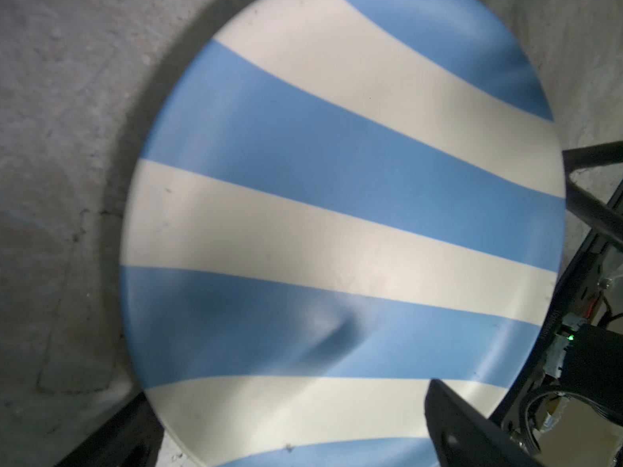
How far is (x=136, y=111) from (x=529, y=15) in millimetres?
234

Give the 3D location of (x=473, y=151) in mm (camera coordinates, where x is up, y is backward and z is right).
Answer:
(34, -124, 72)

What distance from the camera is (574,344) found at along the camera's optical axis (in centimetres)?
23.7

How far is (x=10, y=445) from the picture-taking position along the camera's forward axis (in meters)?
0.072

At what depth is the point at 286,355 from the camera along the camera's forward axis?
3.99 inches

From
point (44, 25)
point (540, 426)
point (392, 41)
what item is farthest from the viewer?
point (540, 426)

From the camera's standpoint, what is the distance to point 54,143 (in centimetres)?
7.0

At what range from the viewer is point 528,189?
0.447 ft

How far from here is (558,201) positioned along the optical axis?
0.142 m

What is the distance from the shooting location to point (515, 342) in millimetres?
155

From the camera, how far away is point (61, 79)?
0.069 m

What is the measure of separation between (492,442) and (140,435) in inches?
3.68

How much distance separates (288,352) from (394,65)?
0.108 m

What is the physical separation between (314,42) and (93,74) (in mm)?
65

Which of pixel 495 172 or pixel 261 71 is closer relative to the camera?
pixel 261 71

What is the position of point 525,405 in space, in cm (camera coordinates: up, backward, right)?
(-13.5, -23.2, 17.8)

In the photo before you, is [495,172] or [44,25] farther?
[495,172]

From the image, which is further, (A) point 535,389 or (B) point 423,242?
(A) point 535,389

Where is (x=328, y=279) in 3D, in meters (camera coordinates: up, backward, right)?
(-0.017, -0.106, 0.006)

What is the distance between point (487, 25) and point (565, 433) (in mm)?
438

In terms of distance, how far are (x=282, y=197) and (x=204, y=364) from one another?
5.9 cm

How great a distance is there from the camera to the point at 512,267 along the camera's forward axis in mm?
144

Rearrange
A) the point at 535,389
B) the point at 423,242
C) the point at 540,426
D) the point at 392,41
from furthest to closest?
the point at 540,426 → the point at 535,389 → the point at 423,242 → the point at 392,41
